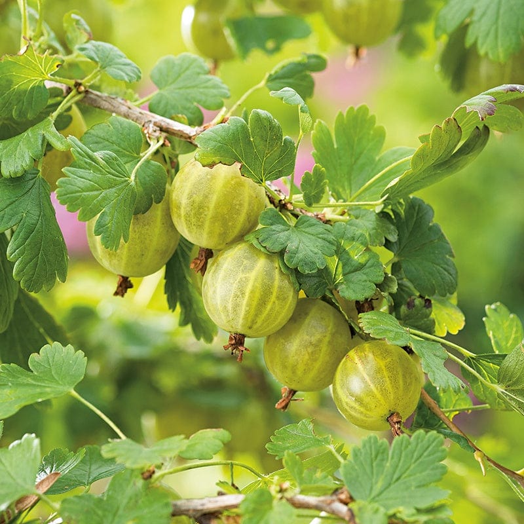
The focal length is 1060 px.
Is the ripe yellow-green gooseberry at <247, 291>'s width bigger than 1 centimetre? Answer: yes
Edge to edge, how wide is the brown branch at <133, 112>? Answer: The brown branch at <133, 112>: about 0.4 centimetres.
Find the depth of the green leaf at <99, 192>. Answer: 23.2 centimetres, roughly.
